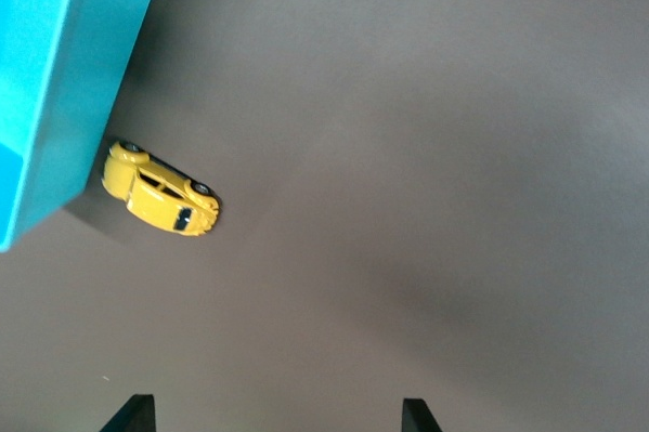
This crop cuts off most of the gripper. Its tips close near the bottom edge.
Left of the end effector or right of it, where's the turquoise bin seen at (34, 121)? Left for the turquoise bin seen at (34, 121).
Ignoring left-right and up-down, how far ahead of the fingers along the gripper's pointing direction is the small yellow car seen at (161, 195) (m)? Still 0.192 meters.
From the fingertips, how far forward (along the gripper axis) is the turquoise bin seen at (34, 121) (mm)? Estimated 108 millimeters.
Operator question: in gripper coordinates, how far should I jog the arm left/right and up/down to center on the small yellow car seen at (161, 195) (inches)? You'd move 4.3 inches left and 4.0 inches up.
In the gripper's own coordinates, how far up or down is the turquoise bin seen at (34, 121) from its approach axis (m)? The gripper should go 0.141 meters up.
